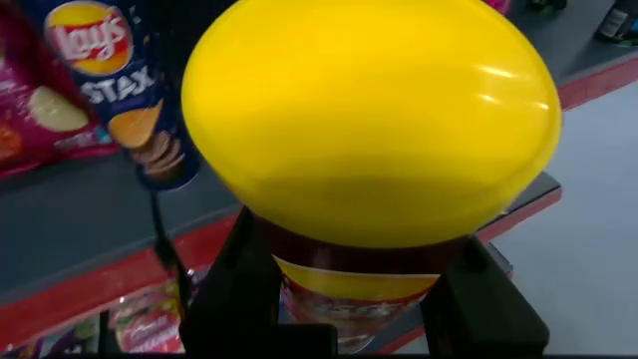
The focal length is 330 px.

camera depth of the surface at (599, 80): 455 mm.
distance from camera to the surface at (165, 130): 288 mm.
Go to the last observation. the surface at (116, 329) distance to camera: 623 mm.
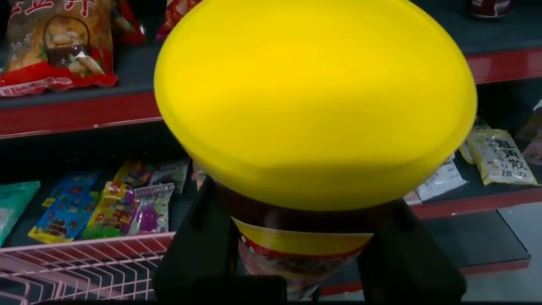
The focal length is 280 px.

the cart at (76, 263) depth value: 513 mm.
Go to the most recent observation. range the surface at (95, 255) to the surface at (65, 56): 337 mm.
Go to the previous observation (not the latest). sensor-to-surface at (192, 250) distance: 306 mm.
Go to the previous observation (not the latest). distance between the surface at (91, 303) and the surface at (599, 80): 675 mm.
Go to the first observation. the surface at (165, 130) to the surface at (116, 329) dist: 535 mm.
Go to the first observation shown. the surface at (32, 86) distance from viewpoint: 340 mm.
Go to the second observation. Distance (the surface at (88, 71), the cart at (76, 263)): 358 mm.
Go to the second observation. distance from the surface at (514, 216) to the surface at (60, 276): 1587 mm.
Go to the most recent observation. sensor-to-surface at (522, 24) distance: 432 mm.
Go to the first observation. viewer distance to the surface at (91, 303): 290 mm.
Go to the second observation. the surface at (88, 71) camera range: 394 mm.
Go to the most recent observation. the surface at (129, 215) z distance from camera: 721 mm.
